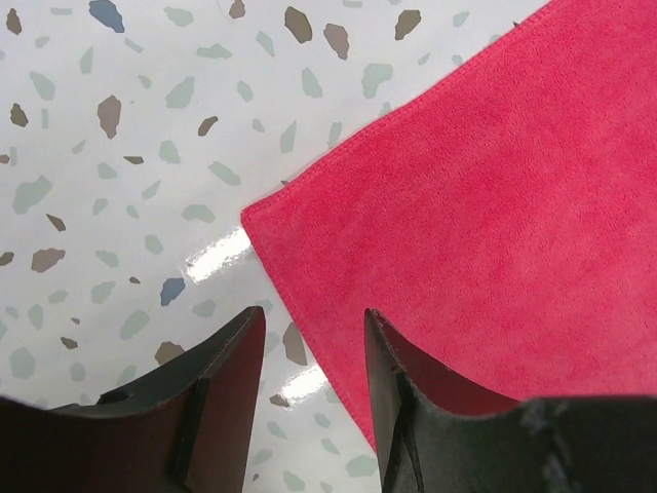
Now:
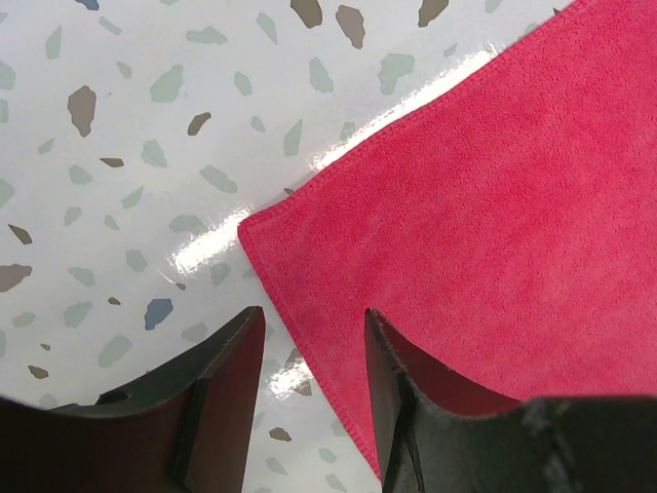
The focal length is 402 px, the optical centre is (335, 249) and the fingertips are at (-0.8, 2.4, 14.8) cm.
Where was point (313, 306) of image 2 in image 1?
[307, 284]
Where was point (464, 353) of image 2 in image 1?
[443, 326]
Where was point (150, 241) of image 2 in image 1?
[165, 228]
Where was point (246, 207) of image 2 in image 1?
[248, 198]
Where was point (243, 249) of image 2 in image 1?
[246, 233]
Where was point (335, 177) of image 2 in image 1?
[324, 169]
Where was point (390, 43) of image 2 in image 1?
[371, 55]
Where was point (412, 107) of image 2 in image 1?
[390, 108]
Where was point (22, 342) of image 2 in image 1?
[55, 316]
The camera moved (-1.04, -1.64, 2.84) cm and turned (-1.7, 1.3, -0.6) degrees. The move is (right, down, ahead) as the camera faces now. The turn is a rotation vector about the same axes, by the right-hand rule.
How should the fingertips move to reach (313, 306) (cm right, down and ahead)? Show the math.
Match in image 1: (307, 284)
Lens distortion: small
With the camera's turn undone = (307, 284) rotated by (1.7, -1.3, 0.6) degrees = (298, 272)
Shift in y = 272 - 306 = -34 px
Pixels from centre = 272 - 249 = 23 px
Depth = (focal length * move down - pixels from centre * move ahead) / shift = (402 * (-1.64) - 23 * 2.84) / (-34) = (-659.28 - 65.32) / (-34) = -724.6 / (-34) = 21.3 cm
Right of the camera = (x - centre x) * depth / focal length = (313 - 335) * 21.3 / 402 = -1.2 cm
Down from the camera = (y - centre y) * depth / focal length = (306 - 249) * 21.3 / 402 = 3.0 cm
Offset = (right, down, depth) - fingertips = (-1.2, 3.0, 21.3) - (-0.8, 2.4, 14.8) = (-0.4, 0.6, 6.5) cm
Between the fingers? no
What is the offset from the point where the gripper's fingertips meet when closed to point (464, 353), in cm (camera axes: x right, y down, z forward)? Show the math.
Match in image 1: (443, 326)
Lens distortion: small
With the camera's turn undone = (443, 326) rotated by (1.7, -1.3, 0.6) degrees = (432, 314)
Shift in y = 314 - 353 = -39 px
Pixels from centre = 314 - 249 = 65 px
Depth = (focal length * move down - pixels from centre * move ahead) / shift = (402 * (-1.64) - 65 * 2.84) / (-39) = (-659.28 - 184.6) / (-39) = -843.88 / (-39) = 21.6 cm
Right of the camera = (x - centre x) * depth / focal length = (464 - 335) * 21.6 / 402 = 6.9 cm
Down from the camera = (y - centre y) * depth / focal length = (353 - 249) * 21.6 / 402 = 5.6 cm
Offset = (right, down, depth) - fingertips = (6.9, 5.6, 21.6) - (-0.8, 2.4, 14.8) = (7.7, 3.2, 6.8) cm
Between the fingers? no
